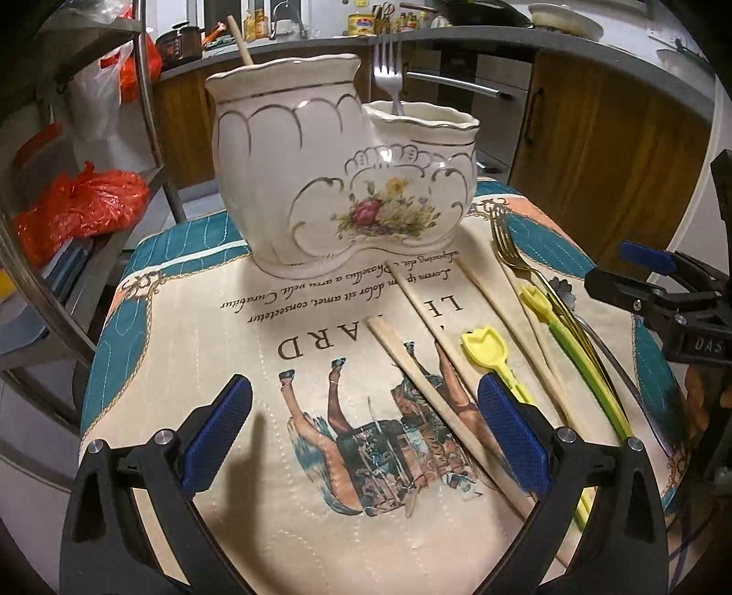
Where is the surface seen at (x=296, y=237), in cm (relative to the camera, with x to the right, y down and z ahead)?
(-3.6, -3.4, 14.9)

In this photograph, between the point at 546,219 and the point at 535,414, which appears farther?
the point at 546,219

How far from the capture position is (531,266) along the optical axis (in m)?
0.198

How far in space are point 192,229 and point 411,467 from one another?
0.246 meters

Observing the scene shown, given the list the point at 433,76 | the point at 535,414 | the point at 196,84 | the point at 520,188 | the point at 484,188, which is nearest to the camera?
the point at 535,414

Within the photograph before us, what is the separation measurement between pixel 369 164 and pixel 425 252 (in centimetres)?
8.4

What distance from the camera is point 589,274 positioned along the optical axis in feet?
0.400

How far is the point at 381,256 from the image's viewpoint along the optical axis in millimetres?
198

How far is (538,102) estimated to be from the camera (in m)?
0.405

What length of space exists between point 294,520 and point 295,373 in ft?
0.240

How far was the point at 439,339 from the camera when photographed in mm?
152

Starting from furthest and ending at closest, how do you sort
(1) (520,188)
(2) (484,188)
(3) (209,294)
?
(1) (520,188)
(2) (484,188)
(3) (209,294)

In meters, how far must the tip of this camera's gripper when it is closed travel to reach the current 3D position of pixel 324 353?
0.025

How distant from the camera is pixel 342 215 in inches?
5.95

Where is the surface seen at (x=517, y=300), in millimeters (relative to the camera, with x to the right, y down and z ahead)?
(106, 0, 173)

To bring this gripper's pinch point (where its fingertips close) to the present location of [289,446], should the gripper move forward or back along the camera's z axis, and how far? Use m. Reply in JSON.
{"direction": "back", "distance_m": 0.020}

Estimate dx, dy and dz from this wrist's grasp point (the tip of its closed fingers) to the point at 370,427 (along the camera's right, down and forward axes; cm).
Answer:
(0.4, 2.3, -1.3)

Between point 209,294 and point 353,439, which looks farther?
point 209,294

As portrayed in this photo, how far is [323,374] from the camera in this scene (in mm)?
136

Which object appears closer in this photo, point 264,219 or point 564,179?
point 264,219

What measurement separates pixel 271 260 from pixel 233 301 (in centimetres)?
3.6

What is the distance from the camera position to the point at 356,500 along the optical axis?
0.095 m

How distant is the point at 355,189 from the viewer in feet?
0.467

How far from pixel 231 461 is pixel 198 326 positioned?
0.086m

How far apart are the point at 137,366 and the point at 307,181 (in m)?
0.149

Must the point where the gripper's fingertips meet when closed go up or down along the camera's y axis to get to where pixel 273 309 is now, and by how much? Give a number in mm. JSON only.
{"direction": "up", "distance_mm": 29}

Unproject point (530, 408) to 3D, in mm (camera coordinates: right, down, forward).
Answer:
(57, 37, 79)
